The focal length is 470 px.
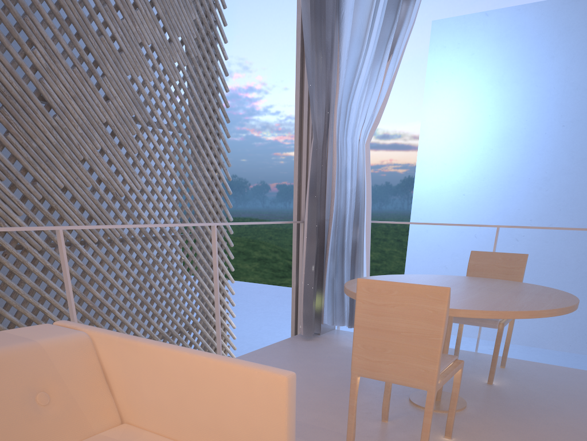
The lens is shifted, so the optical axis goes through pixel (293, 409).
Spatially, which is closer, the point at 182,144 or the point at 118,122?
the point at 118,122

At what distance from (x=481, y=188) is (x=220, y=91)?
4726mm

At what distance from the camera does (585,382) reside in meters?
1.65

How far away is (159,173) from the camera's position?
15.7 ft

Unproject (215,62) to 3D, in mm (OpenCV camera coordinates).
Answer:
(-622, -2779, 3777)

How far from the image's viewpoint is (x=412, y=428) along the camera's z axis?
127cm

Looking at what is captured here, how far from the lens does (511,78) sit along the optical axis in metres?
6.47

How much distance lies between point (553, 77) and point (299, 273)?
6.53 meters

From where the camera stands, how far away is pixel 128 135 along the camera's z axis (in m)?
3.17

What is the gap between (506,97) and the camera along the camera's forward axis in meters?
6.56

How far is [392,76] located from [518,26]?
6527 mm

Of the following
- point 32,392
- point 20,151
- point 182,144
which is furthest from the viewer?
point 182,144

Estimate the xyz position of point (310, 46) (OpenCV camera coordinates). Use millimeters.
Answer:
(58, -1255, 1628)

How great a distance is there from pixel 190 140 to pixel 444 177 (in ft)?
16.5

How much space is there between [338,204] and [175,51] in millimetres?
2449

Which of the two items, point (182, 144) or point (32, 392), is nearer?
point (32, 392)

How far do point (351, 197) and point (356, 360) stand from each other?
3.81ft

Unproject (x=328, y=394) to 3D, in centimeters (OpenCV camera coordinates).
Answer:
(11, -5, 149)

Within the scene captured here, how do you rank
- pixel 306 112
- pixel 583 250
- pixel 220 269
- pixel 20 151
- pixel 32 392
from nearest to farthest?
pixel 32 392, pixel 306 112, pixel 20 151, pixel 220 269, pixel 583 250

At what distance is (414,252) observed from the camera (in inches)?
312

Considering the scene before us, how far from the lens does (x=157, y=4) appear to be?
316 centimetres

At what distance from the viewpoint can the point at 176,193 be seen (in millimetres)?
3669

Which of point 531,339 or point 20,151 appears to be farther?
point 531,339
